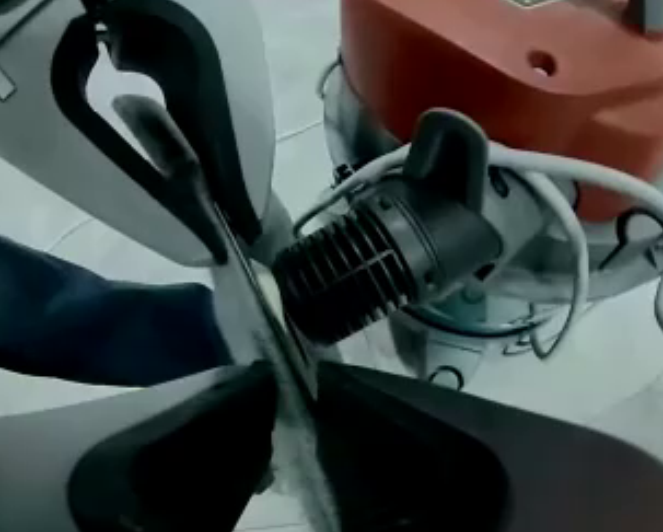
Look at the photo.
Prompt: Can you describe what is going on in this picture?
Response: A pair of dark gripper jaws at the bottom of the view meets around a thin, upright object. Behind it are a black ribbed cylindrical part, pale cables and a piece of equipment with a reddish-orange cover. Another black, pincer-like shape is at the upper left, and something dark blue comes in from the left side, all over a pale floor.

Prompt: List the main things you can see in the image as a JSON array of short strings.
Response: ["dark gripper jaws", "thin upright object between the jaws", "black ribbed cylindrical part", "reddish-orange cover", "pale cables", "black pincer-like shape", "dark blue object", "pale floor"]

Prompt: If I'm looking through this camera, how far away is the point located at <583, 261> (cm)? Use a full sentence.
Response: Looking through the camera, the point located at <583, 261> is about 13.6 cm away.

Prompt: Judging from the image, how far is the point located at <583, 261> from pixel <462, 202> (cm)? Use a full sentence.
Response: A straight line from the point located at <583, 261> to pixel <462, 202> would be 7.0 cm long.

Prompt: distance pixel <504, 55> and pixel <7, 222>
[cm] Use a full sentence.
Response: Taking depth into account, pixel <504, 55> and pixel <7, 222> are 131.6 cm apart.

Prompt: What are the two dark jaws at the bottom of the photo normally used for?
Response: Gripping and holding objects

